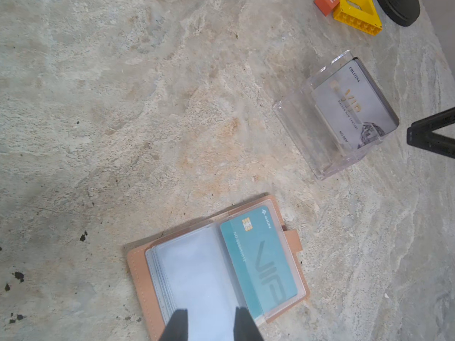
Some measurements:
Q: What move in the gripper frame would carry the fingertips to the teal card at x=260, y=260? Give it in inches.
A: right by 1.7 in / down by 3.2 in / forward by 4.4 in
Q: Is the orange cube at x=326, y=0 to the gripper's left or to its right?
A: right
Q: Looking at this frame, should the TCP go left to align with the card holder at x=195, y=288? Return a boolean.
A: true
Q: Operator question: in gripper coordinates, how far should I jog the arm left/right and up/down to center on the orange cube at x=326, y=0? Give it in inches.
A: right by 6.9 in / up by 5.5 in
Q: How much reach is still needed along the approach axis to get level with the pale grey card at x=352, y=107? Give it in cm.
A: 22.5 cm
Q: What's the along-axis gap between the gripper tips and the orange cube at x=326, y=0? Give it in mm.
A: 388 mm
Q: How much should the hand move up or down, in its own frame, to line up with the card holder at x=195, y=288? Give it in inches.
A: down by 3.1 in
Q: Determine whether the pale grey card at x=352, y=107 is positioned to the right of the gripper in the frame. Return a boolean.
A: true
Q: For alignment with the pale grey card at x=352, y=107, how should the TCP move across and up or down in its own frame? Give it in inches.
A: right by 6.3 in / up by 1.0 in
